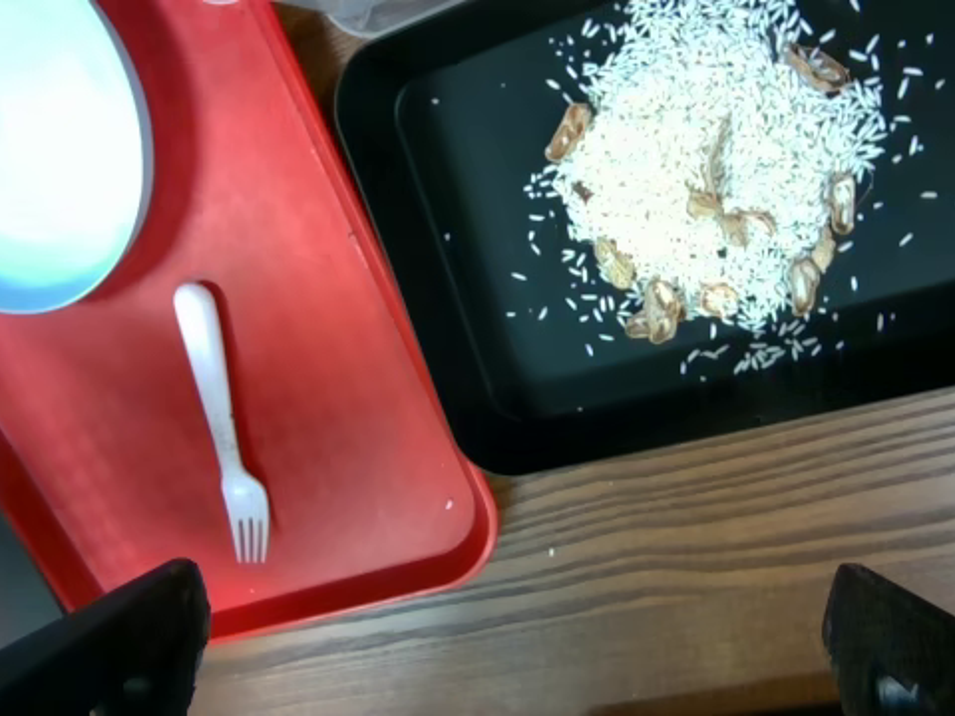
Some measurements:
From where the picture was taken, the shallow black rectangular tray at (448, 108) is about 28 cm away.
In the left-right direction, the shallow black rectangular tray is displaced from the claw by 3 cm to the left.
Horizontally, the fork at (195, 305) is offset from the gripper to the left.
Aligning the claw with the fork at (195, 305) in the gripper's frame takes 16 cm to the left and 4 cm down.
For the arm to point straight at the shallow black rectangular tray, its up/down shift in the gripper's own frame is 5 cm up.
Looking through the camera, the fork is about 32 cm away.
